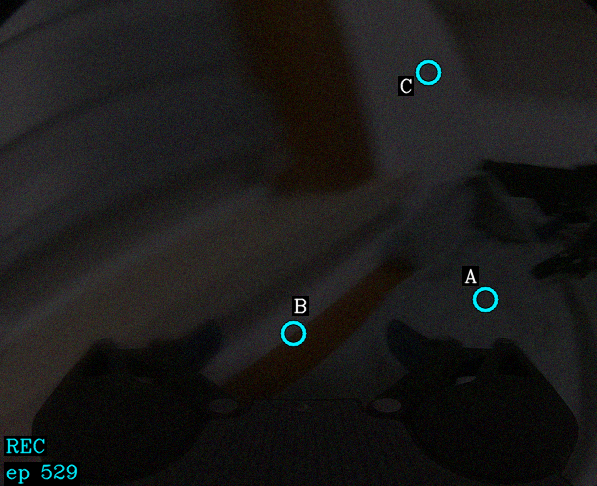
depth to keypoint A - 22 centimetres
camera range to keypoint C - 37 centimetres
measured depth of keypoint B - 27 centimetres
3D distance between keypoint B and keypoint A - 19 centimetres
